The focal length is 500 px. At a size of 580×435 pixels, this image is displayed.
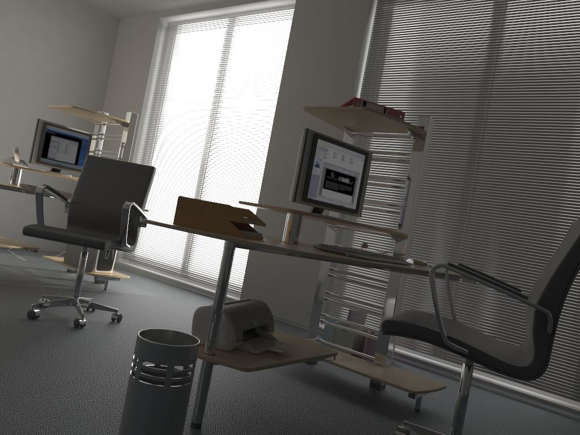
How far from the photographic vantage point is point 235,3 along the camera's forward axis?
16.8 ft

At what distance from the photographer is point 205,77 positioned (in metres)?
5.40

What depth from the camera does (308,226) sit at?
4258 mm

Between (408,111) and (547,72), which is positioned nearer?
(547,72)

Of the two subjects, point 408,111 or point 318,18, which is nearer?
point 408,111

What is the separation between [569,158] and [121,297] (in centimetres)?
341

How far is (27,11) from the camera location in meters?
5.45

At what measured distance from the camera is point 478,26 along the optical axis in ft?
12.1

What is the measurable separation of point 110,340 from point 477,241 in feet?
8.09

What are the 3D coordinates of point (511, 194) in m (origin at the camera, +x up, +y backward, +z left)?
(0.16, -3.41, -1.50)

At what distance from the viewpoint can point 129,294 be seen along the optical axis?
4.23 m

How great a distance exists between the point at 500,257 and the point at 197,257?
2914 mm

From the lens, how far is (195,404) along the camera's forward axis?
188 cm

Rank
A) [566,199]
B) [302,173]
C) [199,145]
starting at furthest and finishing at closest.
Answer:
[199,145]
[566,199]
[302,173]

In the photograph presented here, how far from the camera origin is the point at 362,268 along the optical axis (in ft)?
13.1

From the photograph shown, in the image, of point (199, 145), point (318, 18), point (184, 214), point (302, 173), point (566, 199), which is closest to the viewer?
point (184, 214)

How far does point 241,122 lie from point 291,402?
3.21 m

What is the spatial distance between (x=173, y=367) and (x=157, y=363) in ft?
0.17

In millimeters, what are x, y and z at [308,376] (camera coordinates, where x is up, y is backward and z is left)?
(-895, -2818, -106)

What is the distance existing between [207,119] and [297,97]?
1344mm

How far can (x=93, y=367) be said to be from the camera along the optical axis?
7.62ft

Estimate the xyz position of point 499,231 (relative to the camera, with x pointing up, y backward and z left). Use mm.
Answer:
(-94, -3419, -1429)
